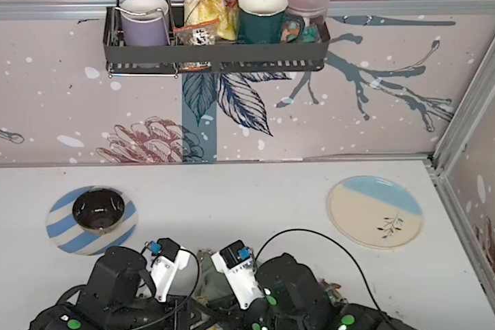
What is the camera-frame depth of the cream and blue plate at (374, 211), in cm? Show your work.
True span ≈ 21.9 cm
Edges: (326, 211), (422, 211)
Span in the image = 422 - 326 = 96 px
Focal length ≈ 500 px
Depth = focal length · true span / span in the image = 500 · 21.9 / 96 = 114.1 cm
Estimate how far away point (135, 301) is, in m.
0.658
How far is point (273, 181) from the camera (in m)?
1.200
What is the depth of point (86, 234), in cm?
108.4
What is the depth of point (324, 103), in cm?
119.5
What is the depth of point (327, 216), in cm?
112.8
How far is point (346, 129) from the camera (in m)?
1.249
